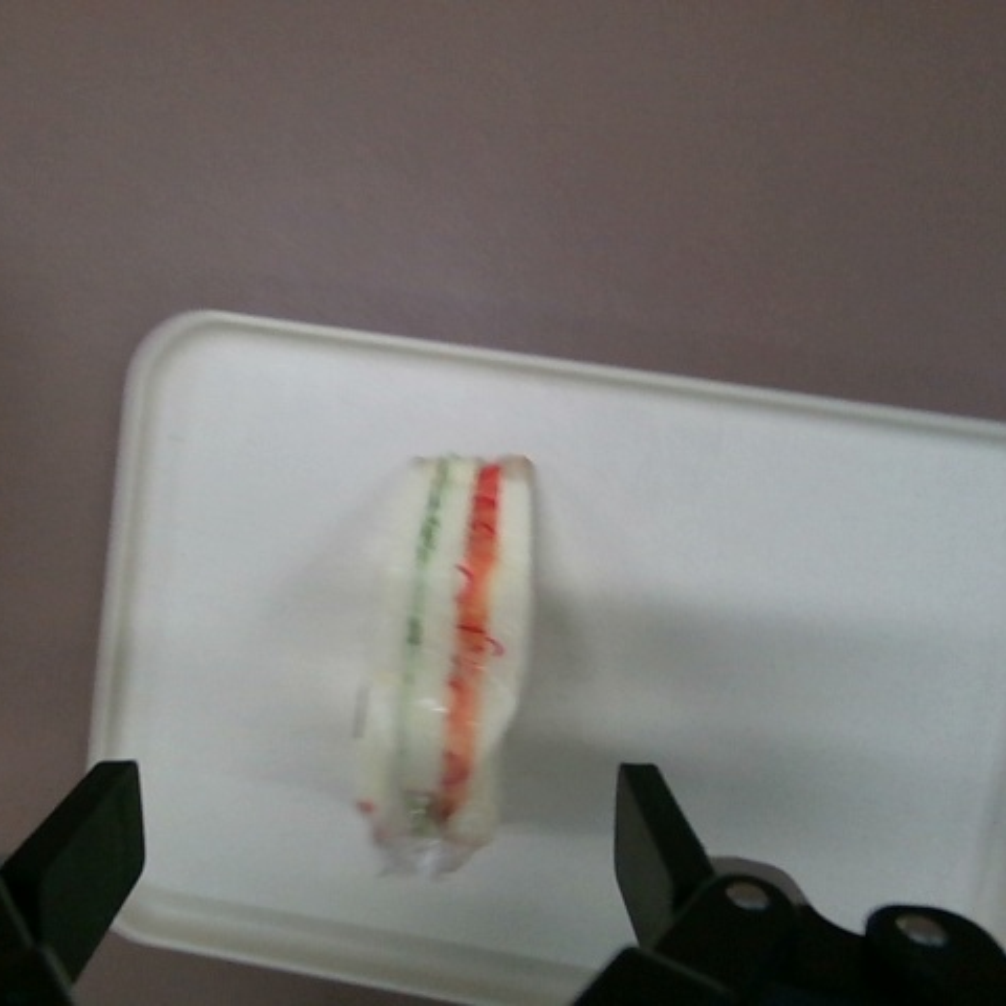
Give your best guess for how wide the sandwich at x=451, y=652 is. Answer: Best guess: 5.3 cm.
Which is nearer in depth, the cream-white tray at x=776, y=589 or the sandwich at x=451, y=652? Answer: Looks like the sandwich.
